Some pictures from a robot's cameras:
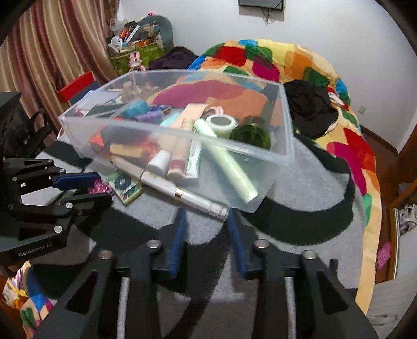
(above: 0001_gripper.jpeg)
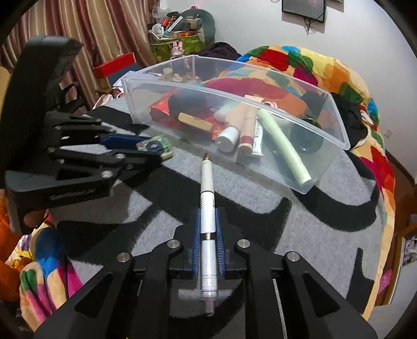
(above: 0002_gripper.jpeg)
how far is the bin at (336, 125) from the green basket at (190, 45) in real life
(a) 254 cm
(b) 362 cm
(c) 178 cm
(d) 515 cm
c
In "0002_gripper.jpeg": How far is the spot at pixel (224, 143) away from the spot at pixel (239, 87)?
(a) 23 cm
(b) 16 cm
b
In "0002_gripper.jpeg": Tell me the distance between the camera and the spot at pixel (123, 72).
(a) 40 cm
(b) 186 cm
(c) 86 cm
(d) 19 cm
c
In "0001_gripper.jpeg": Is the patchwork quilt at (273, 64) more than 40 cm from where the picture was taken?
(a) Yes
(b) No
a
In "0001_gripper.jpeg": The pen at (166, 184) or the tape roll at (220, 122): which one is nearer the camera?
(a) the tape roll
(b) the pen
b
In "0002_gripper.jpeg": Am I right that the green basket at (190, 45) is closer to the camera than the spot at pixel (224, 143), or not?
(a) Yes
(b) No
b
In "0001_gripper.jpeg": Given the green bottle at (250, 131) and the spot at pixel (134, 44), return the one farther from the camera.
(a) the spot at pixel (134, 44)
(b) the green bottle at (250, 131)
a
